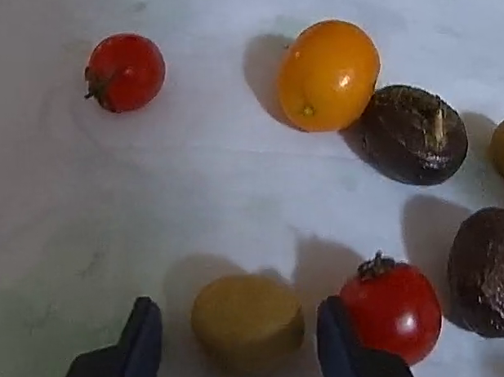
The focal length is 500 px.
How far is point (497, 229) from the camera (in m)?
0.138
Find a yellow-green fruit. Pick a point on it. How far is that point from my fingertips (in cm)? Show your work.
Where the fingertips would meet: at (237, 313), depth ≈ 13.1 cm
Yellow-green fruit: at (247, 323), depth ≈ 11.4 cm
Forward = object depth - fingertip depth = 11.4 - 13.1 = -1.7 cm
Right of the fingertips ≈ 0.2 cm
Down from the fingertips ≈ -0.2 cm
Distance = √(forward² + right² + down²) = √((-1.7)² + 0.2² + (-0.2)²) = 1.7 cm
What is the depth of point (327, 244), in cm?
15.3
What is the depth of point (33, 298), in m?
0.126
